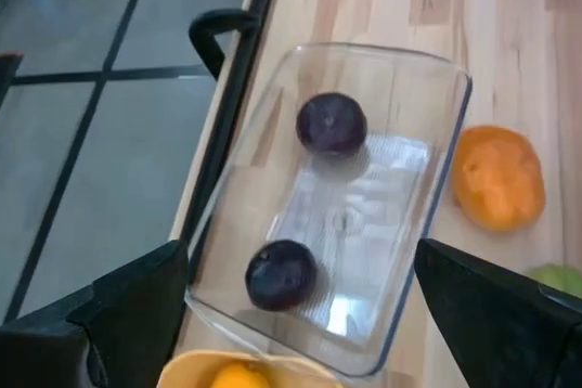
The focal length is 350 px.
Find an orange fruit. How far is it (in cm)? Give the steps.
Location: (496, 177)
Edges: (498, 127), (498, 230)
Apparent span = 230 - 127 = 103 px
Real span ~ 8.2 cm
Distance = focal length * real span / apparent span = 350 * 8.2 / 103 = 27.9 cm
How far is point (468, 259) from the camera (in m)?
0.09
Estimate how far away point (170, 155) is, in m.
1.53
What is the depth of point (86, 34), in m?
2.11
